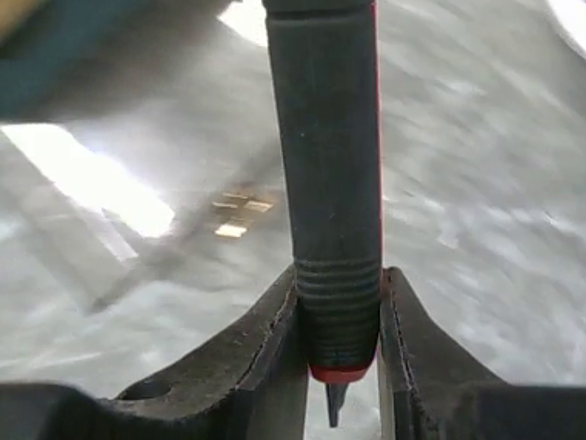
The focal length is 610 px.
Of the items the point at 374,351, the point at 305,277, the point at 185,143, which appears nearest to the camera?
the point at 374,351

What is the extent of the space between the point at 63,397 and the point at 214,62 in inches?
12.53

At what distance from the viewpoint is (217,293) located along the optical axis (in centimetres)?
35.2

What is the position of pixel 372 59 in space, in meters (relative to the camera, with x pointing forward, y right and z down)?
(0.092, 0.012, -0.025)

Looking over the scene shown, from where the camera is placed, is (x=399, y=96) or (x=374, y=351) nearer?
(x=374, y=351)

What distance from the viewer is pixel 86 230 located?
0.359 m

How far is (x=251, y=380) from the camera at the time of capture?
3.16 inches

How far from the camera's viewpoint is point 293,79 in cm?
9.3

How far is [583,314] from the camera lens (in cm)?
32.3

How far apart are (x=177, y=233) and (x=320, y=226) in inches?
10.01

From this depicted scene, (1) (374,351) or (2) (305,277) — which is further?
(2) (305,277)

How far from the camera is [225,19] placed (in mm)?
334

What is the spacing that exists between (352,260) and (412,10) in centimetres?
24.7

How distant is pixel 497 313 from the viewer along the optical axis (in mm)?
330

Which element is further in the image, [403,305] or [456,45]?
[456,45]

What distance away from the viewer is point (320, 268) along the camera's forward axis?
111mm

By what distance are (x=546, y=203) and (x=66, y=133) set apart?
0.271 meters

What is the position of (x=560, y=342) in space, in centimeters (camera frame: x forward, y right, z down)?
(32.7, 15.0, 6.9)

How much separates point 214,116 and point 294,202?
24.5cm

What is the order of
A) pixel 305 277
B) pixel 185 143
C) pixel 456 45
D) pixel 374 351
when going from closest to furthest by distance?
pixel 374 351
pixel 305 277
pixel 456 45
pixel 185 143

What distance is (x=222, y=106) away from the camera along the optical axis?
34.0 centimetres

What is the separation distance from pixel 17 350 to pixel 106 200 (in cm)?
10.4

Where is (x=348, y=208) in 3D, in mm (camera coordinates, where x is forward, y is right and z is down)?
(105, 10, -2)
